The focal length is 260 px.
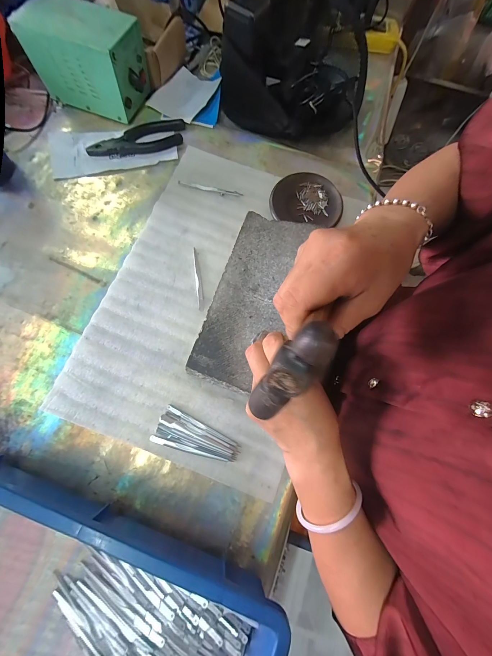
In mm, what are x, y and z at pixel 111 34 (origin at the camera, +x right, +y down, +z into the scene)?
(-194, -422, 354)

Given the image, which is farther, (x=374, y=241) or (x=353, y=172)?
(x=353, y=172)

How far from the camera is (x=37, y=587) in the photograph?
0.924 ft

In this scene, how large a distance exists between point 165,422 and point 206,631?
21.2cm

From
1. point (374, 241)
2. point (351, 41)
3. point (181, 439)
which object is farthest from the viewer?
point (351, 41)

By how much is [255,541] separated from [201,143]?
0.598 meters

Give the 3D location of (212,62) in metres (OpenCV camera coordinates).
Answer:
(-0.071, -0.540, 0.507)

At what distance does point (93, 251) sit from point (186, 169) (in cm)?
20.1

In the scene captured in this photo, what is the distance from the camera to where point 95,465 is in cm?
32.0

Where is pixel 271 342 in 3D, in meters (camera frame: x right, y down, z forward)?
(0.022, 0.013, 0.230)

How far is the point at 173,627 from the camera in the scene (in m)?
0.265

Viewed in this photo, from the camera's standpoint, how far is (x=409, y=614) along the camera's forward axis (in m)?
0.207

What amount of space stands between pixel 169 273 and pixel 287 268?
176 mm

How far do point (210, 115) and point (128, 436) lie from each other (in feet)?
1.808

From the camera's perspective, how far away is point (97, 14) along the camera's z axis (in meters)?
0.365

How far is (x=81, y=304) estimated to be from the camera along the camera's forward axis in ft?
1.200

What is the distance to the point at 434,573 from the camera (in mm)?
188

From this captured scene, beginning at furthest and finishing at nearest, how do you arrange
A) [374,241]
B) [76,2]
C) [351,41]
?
[351,41] > [76,2] > [374,241]

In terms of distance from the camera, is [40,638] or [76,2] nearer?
[40,638]

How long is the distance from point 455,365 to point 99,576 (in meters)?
0.421

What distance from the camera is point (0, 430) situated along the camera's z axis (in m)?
0.325

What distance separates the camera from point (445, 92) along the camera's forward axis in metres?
1.017
